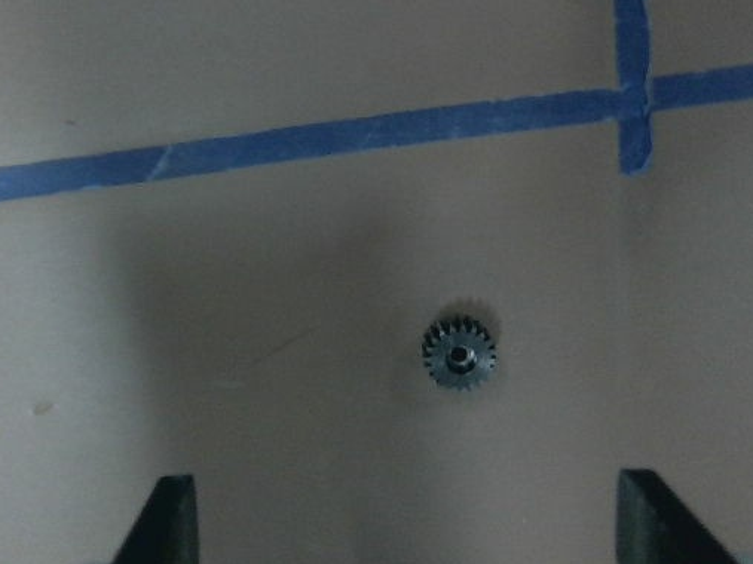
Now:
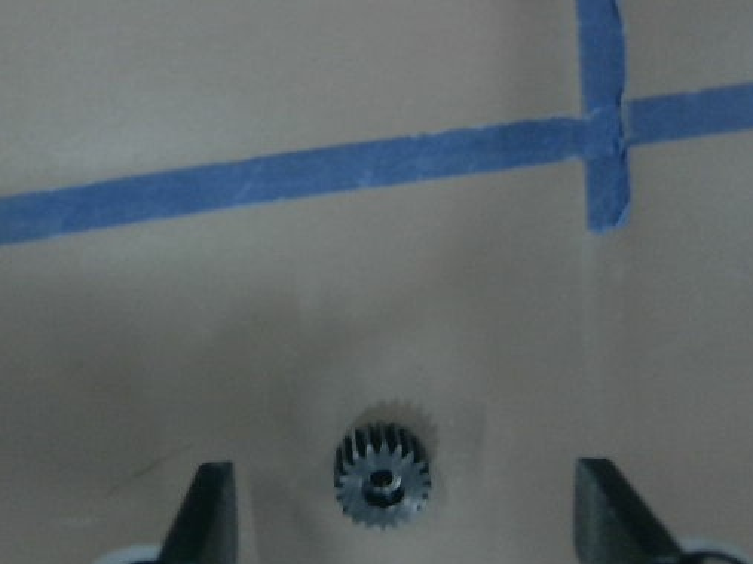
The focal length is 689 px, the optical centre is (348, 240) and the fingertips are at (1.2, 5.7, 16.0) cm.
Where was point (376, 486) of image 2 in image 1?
[455, 360]
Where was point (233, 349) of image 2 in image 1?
[352, 256]
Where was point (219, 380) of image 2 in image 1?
[340, 279]
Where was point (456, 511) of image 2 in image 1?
[515, 383]
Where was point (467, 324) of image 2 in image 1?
[525, 243]
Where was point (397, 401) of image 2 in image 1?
[471, 299]
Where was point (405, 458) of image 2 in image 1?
[478, 337]
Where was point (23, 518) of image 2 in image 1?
[191, 382]
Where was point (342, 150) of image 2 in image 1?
[439, 110]
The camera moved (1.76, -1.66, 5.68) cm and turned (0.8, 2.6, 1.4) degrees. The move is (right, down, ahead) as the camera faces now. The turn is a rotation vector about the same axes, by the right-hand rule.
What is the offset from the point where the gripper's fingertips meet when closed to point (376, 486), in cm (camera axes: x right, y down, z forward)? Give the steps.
In image 1: (455, 360)
Lens distortion: small
Without the rotation = (455, 360) rotated by (-0.8, -2.6, -1.4) degrees = (426, 367)
Shift in y = 367 − 486 = -119 px
Pixels from centre = 367 − 240 = 127 px
Depth = (focal length × move down − pixels from centre × move ahead) / shift = (689 × (-1.66) − 127 × 5.68) / (-119) = (-1143.74 − 721.36) / (-119) = -1865.1 / (-119) = 15.7 cm
Right of the camera = (x − centre x) × depth / focal length = (376 − 348) × 15.7 / 689 = 0.6 cm
Down from the camera = (y − centre y) × depth / focal length = (486 − 240) × 15.7 / 689 = 5.6 cm
From the fingertips = (right, down, depth) − fingertips = (0.6, 5.6, 15.7) − (1.2, 5.7, 16.0) = (-0.6, -0.1, -0.3) cm
Would the fingertips close on that exact spot? yes
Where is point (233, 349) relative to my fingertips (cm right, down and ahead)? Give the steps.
In image 1: (352, 256)
Lens distortion: small
Without the rotation = (352, 256) rotated by (-0.8, -2.6, -1.4) degrees = (321, 266)
Shift in x = 321 − 233 = 88 px
Pixels from centre = 321 − 348 = -27 px
Depth = (focal length × move right − pixels from centre × move ahead) / shift = (689 × 1.76 − (-27) × 5.68) / 88 = (1212.64 − (-153.36)) / 88 = 1366 / 88 = 15.5 cm
Right of the camera = (x − centre x) × depth / focal length = (233 − 348) × 15.5 / 689 = -2.6 cm
Down from the camera = (y − centre y) × depth / focal length = (349 − 240) × 15.5 / 689 = 2.5 cm
From the fingertips = (right, down, depth) − fingertips = (-2.6, 2.5, 15.5) − (1.2, 5.7, 16.0) = (-3.8, -3.2, -0.5) cm
Would the fingertips close on that exact spot? no
